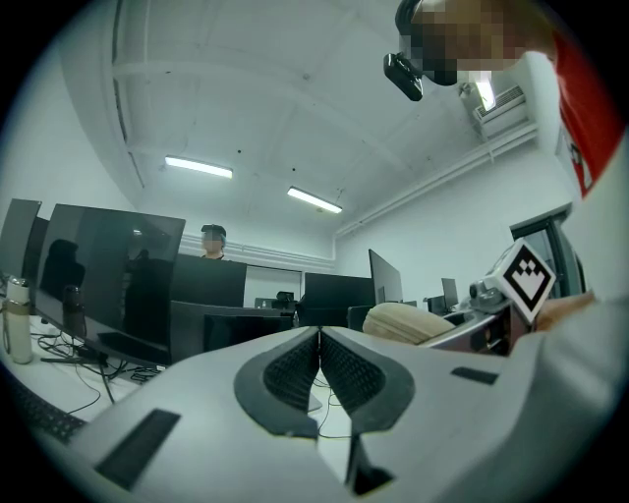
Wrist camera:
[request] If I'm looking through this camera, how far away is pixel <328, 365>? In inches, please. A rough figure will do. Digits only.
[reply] 4
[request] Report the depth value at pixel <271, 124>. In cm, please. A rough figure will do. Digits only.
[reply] 181
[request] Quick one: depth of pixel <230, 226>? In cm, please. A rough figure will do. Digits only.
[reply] 305
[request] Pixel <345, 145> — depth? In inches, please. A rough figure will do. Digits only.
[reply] 85
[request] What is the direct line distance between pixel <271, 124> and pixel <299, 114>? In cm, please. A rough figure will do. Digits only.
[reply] 45
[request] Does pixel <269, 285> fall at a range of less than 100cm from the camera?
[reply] Nope.
